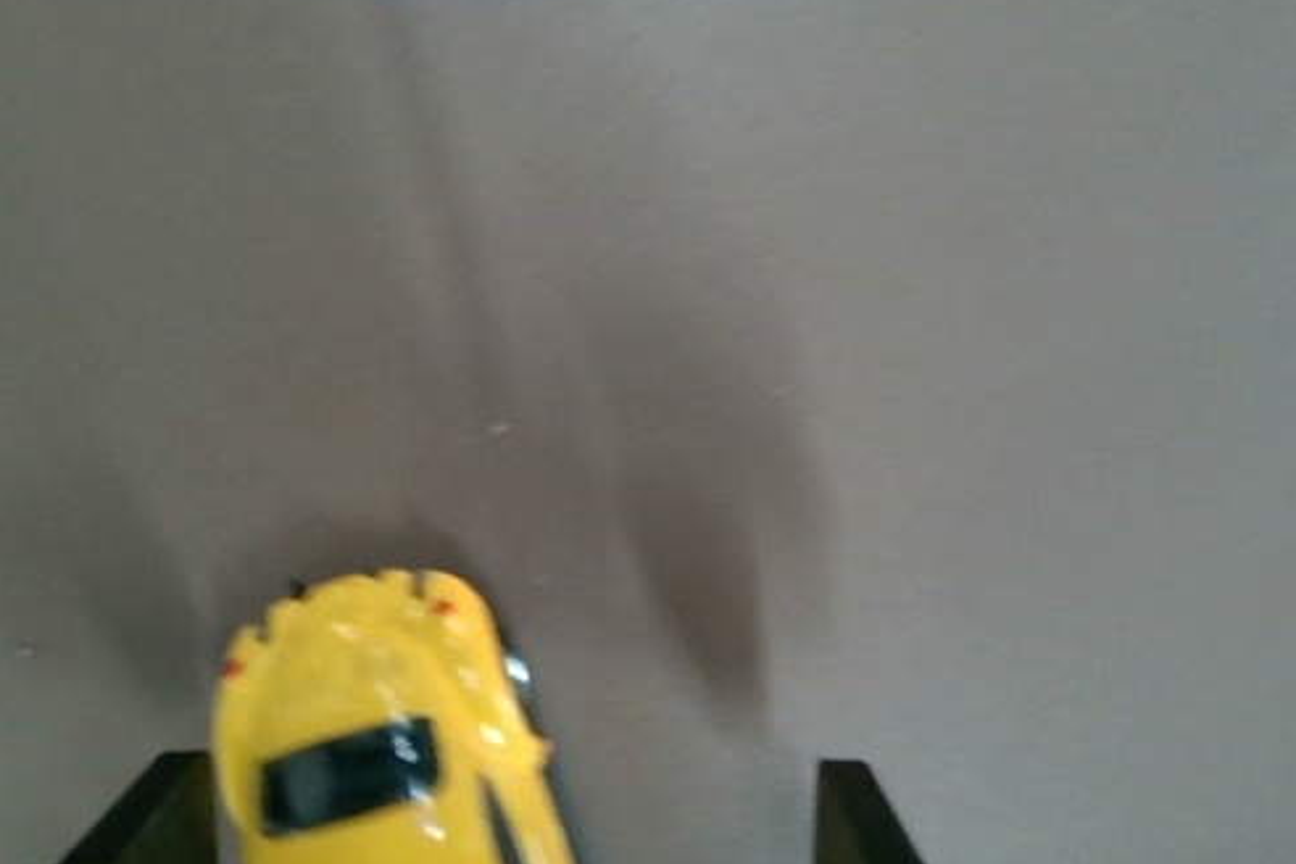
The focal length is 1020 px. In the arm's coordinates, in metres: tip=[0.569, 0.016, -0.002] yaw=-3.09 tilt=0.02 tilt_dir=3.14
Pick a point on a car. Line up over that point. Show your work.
Car: pixel (404, 815)
Going straight down, the gripper lands at: (524, 780)
Offset right in the image ≈ -0.014 m
Offset up in the image ≈ 0.011 m (measured parallel to the ground, though from here the point appears below the landing spot)
Image right, in the arm's axes = (cos(yaw), sin(yaw)) = (cos(-3.09), sin(-3.09)) = (-0.999, -0.052)
Image up, in the arm's axes = (-sin(yaw), cos(yaw)) = (0.052, -0.999)
Move = offset right * image right + offset up * image up = -0.014 * (-0.999, -0.052) + 0.011 * (0.052, -0.999) = (0.015, -0.010) m
Goal = tip + move = (0.569, 0.016) + (0.015, -0.010) = (0.584, 0.006) m
Distance to move = sqrt(0.015^2 + (-0.010)^2) = 0.018 m
Already lined up (within 0.02 m)? 0.018 < 0.02, so yes
